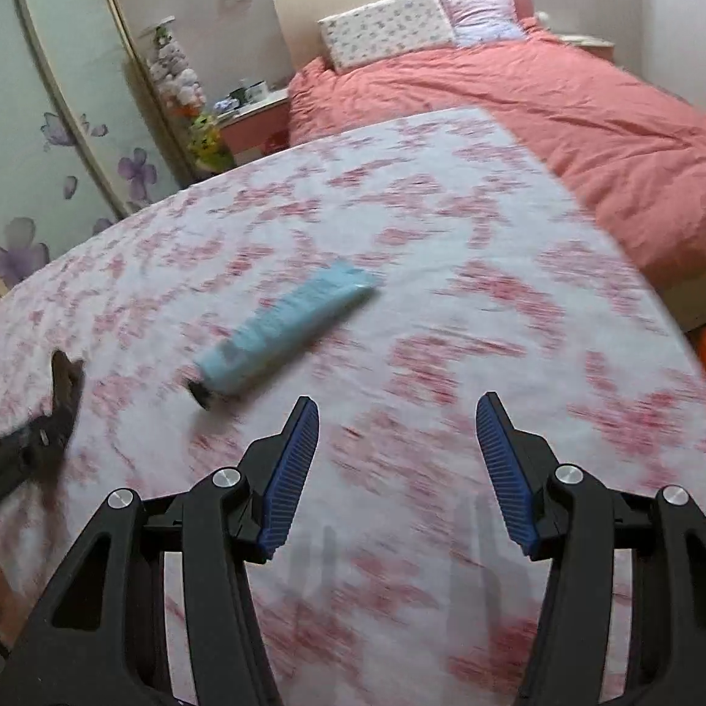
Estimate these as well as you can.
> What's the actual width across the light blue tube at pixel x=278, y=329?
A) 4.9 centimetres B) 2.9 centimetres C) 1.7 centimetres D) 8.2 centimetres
B
